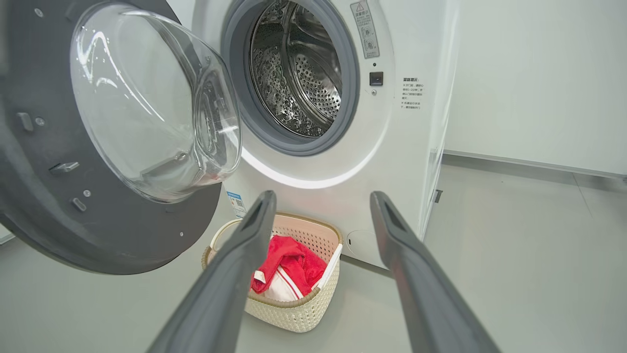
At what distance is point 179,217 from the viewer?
13.94 inches

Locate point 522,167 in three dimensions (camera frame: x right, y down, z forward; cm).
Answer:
(80.1, -11.2, 88.6)

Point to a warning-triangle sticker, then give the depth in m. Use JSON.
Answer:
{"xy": [363, 27], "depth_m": 0.353}

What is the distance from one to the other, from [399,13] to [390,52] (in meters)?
0.050

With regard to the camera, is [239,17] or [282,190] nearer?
[239,17]

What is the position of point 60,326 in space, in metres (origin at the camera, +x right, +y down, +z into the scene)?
(-0.641, 0.328, 0.567)

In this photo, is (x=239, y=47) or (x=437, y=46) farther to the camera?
(x=239, y=47)

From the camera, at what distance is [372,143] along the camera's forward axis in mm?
437

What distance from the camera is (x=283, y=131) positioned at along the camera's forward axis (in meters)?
0.569

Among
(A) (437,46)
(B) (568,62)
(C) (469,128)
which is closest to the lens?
(A) (437,46)

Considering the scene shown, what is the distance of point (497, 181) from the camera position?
840 millimetres

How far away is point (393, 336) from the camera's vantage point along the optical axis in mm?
463

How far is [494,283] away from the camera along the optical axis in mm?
515

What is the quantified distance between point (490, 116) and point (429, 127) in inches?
26.02

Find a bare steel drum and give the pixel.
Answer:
(299, 78)

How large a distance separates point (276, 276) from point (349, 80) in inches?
16.85

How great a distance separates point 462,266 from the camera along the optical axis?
568 mm

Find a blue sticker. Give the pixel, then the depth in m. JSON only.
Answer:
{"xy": [237, 201], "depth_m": 0.744}

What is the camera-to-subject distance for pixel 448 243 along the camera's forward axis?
63.7cm

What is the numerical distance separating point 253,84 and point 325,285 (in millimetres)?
487
